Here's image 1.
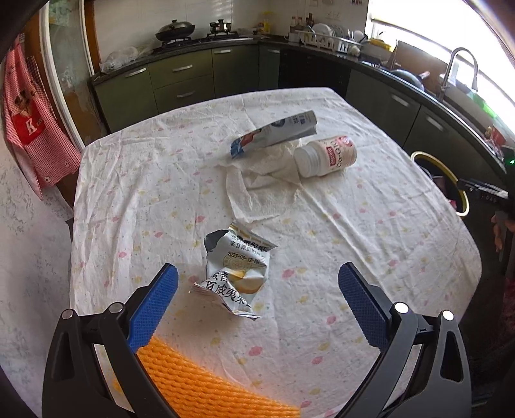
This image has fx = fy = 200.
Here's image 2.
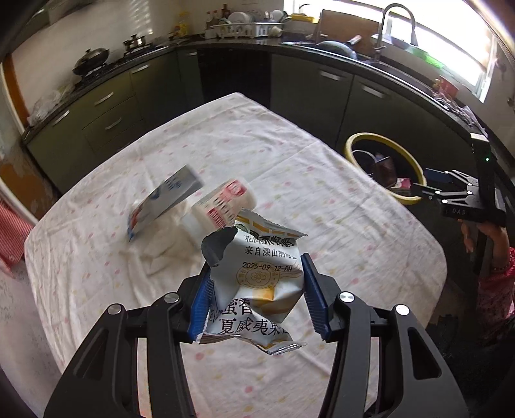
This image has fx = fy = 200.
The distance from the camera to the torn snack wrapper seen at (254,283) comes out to 94 mm.
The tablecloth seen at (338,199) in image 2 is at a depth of 263 mm.
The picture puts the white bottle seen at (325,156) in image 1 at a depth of 221 mm.
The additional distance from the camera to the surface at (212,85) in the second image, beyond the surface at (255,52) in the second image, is 372 mm.
